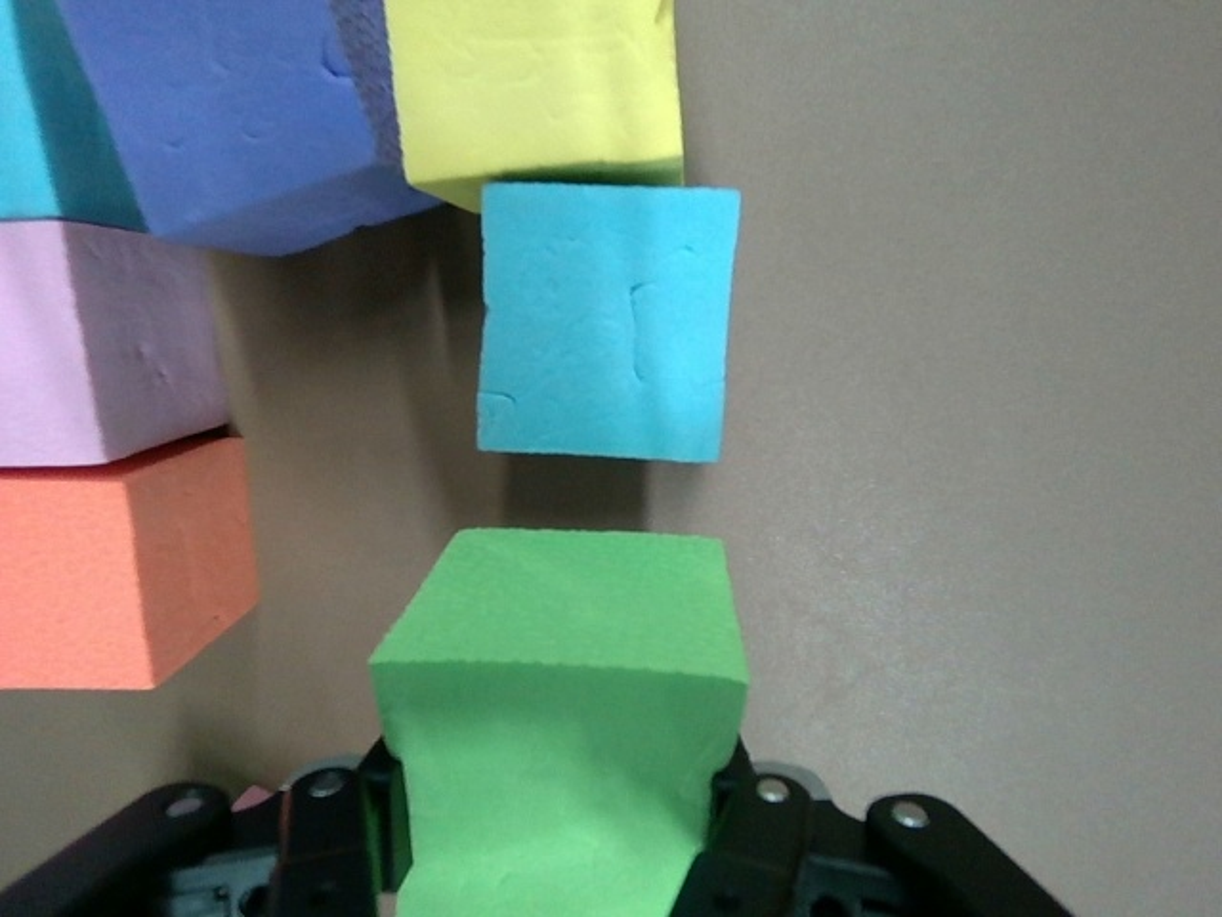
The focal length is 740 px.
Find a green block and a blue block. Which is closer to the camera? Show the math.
Green block: pixel (562, 669), depth ≈ 12.1 cm
Blue block: pixel (604, 276), depth ≈ 16.7 cm
Compare the depths: 12.1 < 16.7
Closer to the camera: green block
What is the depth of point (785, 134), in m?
0.210
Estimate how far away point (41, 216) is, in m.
0.175
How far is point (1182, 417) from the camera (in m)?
0.215
